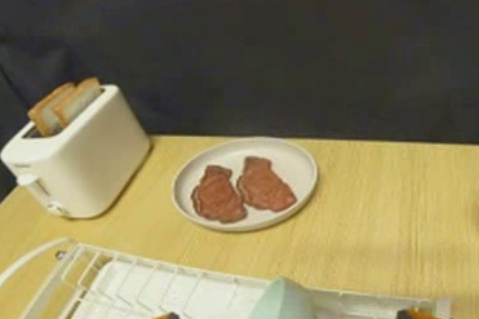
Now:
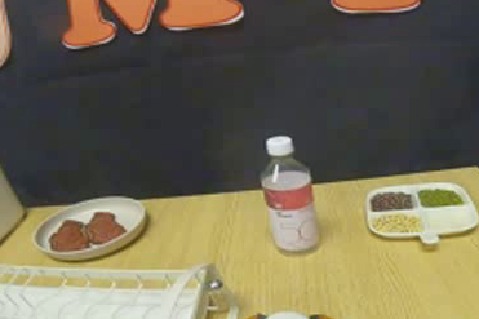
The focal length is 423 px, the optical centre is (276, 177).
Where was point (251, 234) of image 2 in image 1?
[447, 214]
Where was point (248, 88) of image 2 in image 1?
[458, 22]
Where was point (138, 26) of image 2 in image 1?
out of view
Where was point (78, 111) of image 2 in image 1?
[224, 26]
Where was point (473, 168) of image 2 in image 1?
out of view
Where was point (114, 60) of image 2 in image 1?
out of view
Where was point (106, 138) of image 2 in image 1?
[261, 61]
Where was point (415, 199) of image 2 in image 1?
out of view
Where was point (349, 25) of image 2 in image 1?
out of view
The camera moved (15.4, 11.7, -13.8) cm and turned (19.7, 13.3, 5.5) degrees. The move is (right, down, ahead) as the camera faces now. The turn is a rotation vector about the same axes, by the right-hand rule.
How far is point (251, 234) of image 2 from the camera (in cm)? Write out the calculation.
In image 1: (447, 214)
Lens distortion: too large to triangulate
Depth ≈ 64.0 cm
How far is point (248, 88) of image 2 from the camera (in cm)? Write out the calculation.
In image 1: (458, 22)
Lens distortion: too large to triangulate
Depth ≈ 74.6 cm
